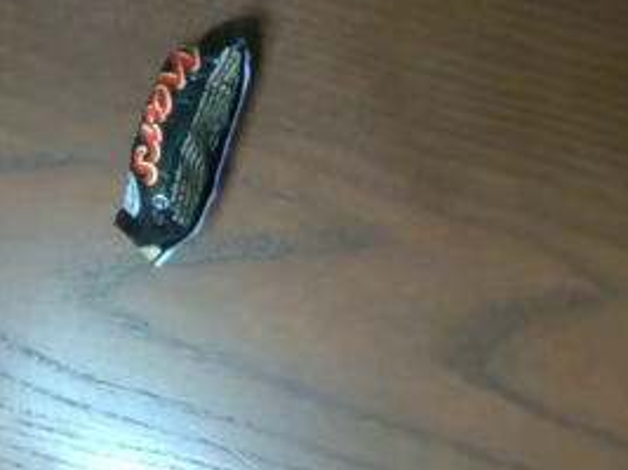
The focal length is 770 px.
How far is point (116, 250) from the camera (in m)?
0.281
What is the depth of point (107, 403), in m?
0.288
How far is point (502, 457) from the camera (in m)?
0.284
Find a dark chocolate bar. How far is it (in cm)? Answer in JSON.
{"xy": [186, 132], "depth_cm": 24.9}
